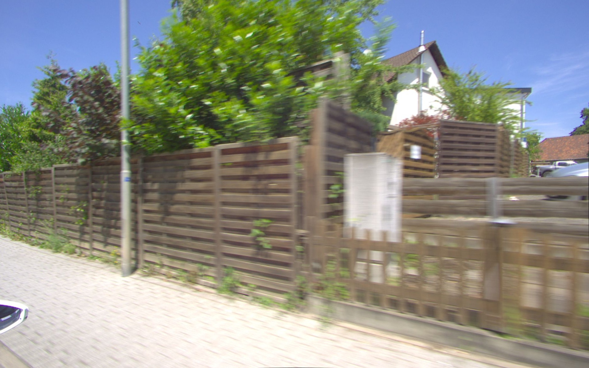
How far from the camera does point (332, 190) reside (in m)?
3.57

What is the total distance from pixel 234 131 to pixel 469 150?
572 cm

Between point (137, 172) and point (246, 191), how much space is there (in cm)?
244

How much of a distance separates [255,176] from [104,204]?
3.73 metres

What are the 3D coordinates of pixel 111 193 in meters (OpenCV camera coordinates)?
(-3.31, 0.07, 5.43)

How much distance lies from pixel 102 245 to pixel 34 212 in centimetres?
367

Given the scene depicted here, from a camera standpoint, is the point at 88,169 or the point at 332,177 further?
the point at 88,169

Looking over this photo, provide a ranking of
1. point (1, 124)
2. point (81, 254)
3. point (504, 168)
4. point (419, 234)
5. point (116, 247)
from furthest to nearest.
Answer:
point (1, 124) > point (504, 168) > point (81, 254) > point (116, 247) > point (419, 234)

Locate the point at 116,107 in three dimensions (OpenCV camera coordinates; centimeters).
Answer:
(-318, -140, 536)

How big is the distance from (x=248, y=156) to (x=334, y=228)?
1.35 meters

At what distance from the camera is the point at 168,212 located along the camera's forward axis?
4.52m

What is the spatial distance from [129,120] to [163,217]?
1.56 m

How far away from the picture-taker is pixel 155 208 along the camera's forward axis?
4661 millimetres

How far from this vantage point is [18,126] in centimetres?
1268

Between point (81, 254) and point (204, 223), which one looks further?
point (81, 254)

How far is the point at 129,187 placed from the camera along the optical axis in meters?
4.68

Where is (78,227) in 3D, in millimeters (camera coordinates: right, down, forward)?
(-4518, 762, 6282)

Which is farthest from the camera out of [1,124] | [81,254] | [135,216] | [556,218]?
[1,124]

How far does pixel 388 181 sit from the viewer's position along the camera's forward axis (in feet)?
10.3

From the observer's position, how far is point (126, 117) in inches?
183

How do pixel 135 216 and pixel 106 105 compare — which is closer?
pixel 135 216

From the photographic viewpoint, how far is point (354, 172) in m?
3.20

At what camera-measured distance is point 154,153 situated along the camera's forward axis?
460cm
